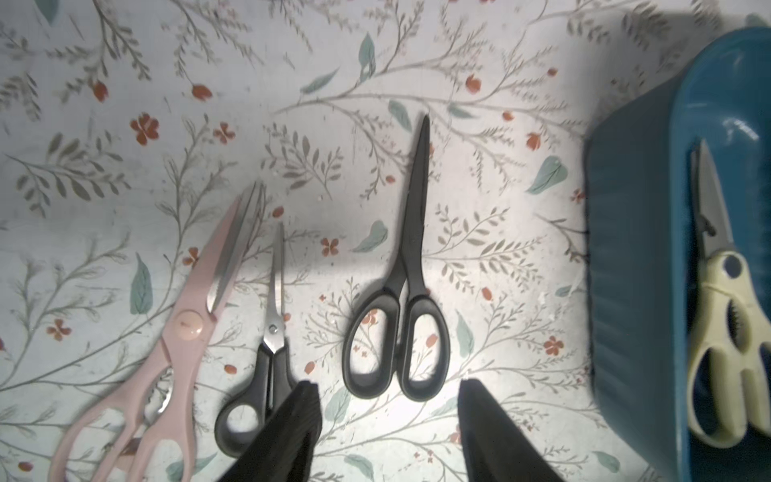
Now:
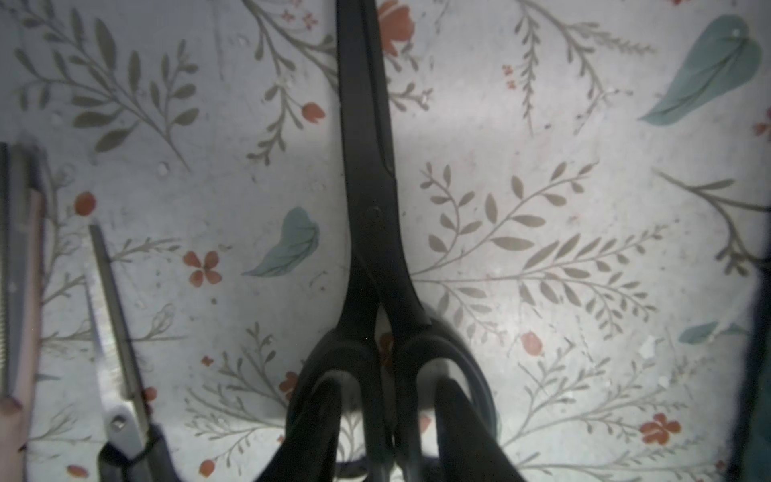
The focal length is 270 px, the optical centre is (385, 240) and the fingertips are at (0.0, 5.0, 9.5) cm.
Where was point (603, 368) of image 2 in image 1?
[522, 309]
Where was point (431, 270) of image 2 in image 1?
[439, 253]
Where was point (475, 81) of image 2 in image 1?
[458, 172]
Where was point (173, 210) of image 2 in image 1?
[320, 217]
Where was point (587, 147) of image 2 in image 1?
[505, 201]
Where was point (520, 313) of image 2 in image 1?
[481, 277]
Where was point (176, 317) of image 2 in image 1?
[311, 272]
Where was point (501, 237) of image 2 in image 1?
[470, 239]
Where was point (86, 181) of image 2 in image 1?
[282, 201]
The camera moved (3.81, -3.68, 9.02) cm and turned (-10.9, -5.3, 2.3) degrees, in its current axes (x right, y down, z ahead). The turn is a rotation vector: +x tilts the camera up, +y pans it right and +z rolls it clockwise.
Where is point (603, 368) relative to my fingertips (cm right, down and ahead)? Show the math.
Same point in image 1: (522, 309)
Lens distortion: small
Without the rotation = (522, 309) rotated by (10.9, 5.3, -2.3) degrees = (552, 252)
Parallax in y = 252 - 368 = -116 px
Pixels from centre = 252 - 240 = 12 px
Depth = (focal length × move down - pixels from centre × move ahead) / parallax = (270 × (-3.68) - 12 × 9.02) / (-116) = (-993.6 - 108.24) / (-116) = -1101.84 / (-116) = 9.5 cm
Right of the camera ≈ 7.7 cm
Down from the camera ≈ 4.2 cm
Offset = (right, down, depth) - fingertips = (7.7, 4.2, 9.5) - (0.0, 5.0, 9.5) = (7.7, -0.8, 0.0) cm
Between the fingers? no
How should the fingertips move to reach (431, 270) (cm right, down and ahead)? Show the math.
Same point in image 1: (439, 253)
Lens distortion: small
Without the rotation = (439, 253) rotated by (10.9, 5.3, -2.3) degrees = (466, 198)
Parallax in y = 198 - 270 = -72 px
Pixels from centre = 198 - 240 = -42 px
Depth = (focal length × move down - pixels from centre × move ahead) / parallax = (270 × (-3.68) - (-42) × 9.02) / (-72) = (-993.6 - (-378.84)) / (-72) = -614.76 / (-72) = 8.5 cm
Right of the camera = (x - centre x) × depth / focal length = (431 - 385) × 8.5 / 270 = 1.4 cm
Down from the camera = (y - centre y) × depth / focal length = (270 - 240) × 8.5 / 270 = 0.9 cm
Offset = (right, down, depth) - fingertips = (1.4, 0.9, 8.5) - (0.0, 5.0, 9.5) = (1.4, -4.1, -1.0) cm
Between the fingers? no
